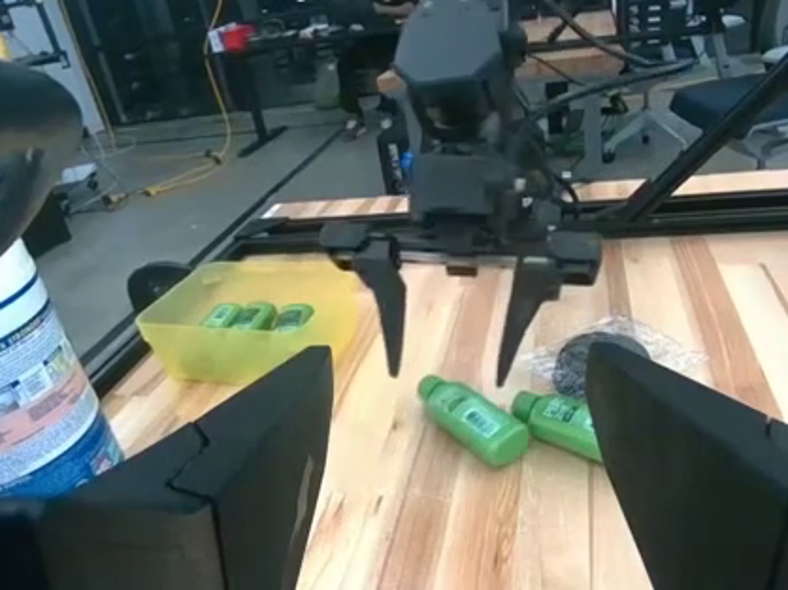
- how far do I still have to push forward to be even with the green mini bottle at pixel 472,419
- ~0.280 m
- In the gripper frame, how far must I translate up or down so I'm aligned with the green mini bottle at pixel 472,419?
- down: 0.207 m
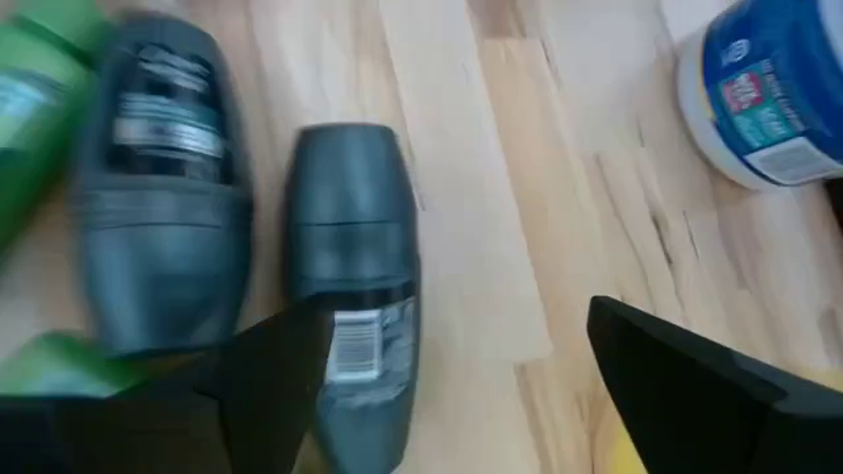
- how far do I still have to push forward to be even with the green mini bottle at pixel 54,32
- ~0.043 m
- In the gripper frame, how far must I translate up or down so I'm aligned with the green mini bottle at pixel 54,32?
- up: 0.069 m
